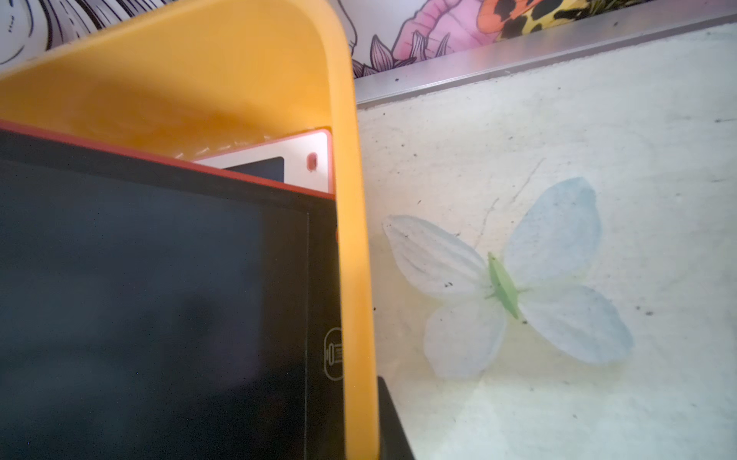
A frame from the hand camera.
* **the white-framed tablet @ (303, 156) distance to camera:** 15.7 cm
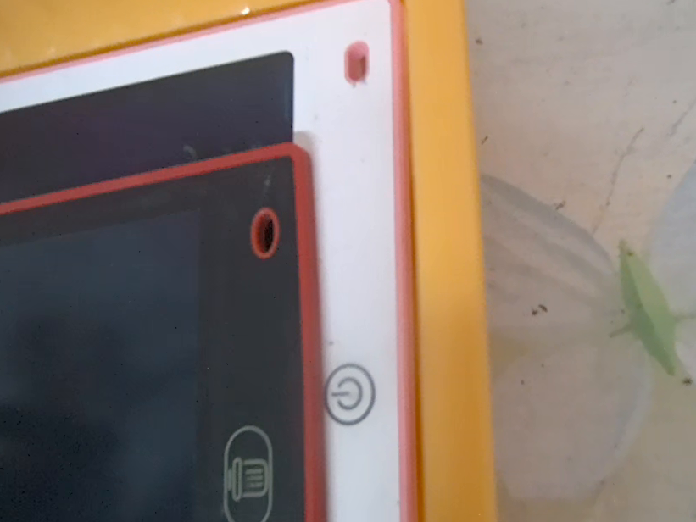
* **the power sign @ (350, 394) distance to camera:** 14.7 cm
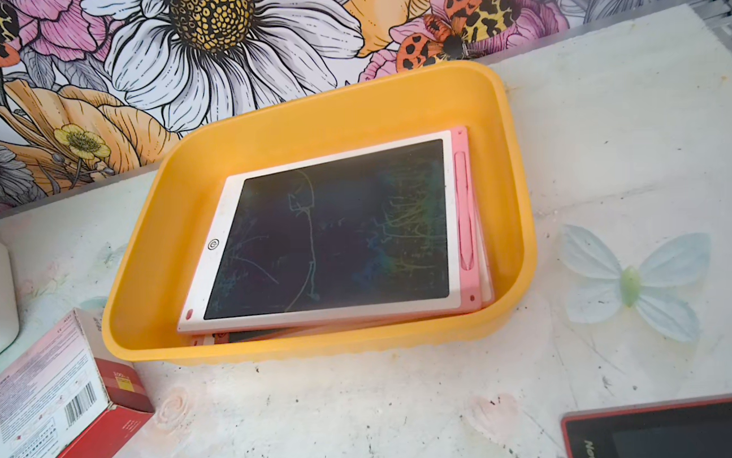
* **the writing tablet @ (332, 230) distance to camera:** 37.0 cm
